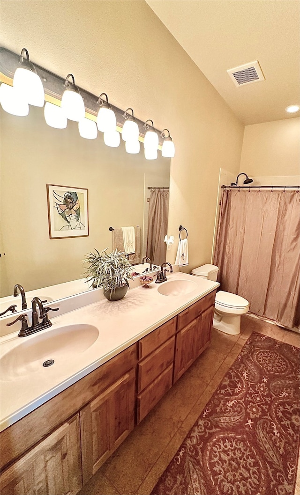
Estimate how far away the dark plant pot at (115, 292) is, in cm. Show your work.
Opposite edges: (103, 294), (128, 288)
Actual size ≈ 18.8 cm
Size in pixels = √((128 - 103)² + (294 - 288)²) = 26 px
Focal length ≈ 200 px
Distance = focal length × actual size / size in pixels = 200 × 18.8 / 26 = 144.6 cm
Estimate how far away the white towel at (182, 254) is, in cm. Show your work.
Opposite edges: (181, 239), (181, 266)
Actual size ≈ 30.0 cm
Size in pixels = 266 - 239 = 27 px
Distance = focal length × actual size / size in pixels = 200 × 30.0 / 27 = 222.2 cm
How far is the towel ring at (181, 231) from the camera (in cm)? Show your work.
Opposite edges: (179, 225), (180, 240)
Actual size ≈ 16.9 cm
Size in pixels = √((180 - 179)² + (240 - 225)²) = 15 px
Distance = focal length × actual size / size in pixels = 200 × 16.9 / 15 = 225.3 cm
